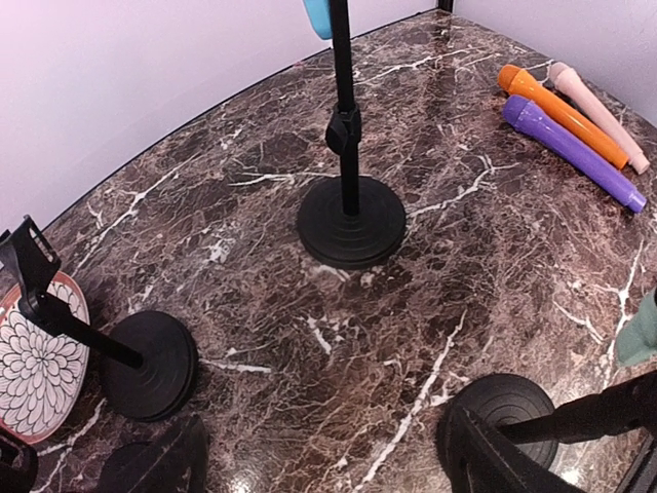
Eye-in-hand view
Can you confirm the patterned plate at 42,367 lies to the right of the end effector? no
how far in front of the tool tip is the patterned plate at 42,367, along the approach 15.5 centimeters
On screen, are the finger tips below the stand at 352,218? yes
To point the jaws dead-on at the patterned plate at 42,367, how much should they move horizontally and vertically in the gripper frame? left by 32.2 centimeters, down by 16.0 centimeters
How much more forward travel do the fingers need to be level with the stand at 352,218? 26.6 centimeters
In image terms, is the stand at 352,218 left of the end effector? no
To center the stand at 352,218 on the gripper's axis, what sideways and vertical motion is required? right by 2.8 centimeters, down by 2.7 centimeters
